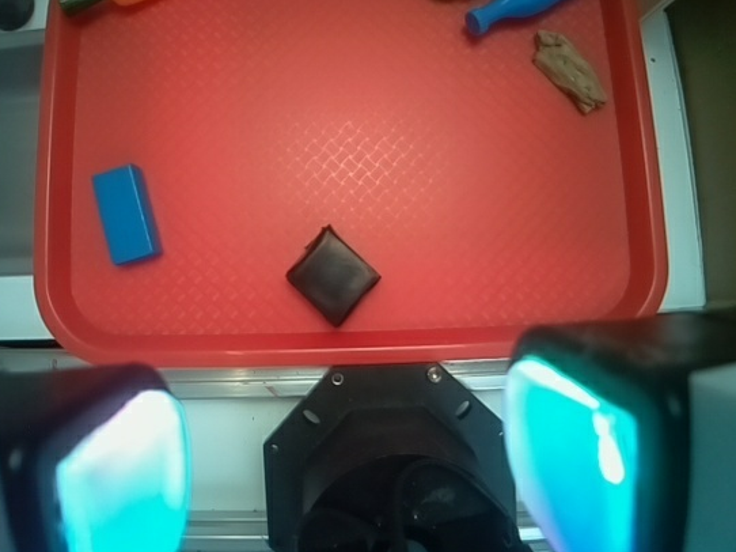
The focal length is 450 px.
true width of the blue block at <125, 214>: 3.4 cm
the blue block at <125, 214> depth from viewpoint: 28.4 cm
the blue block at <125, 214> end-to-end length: 6.2 cm
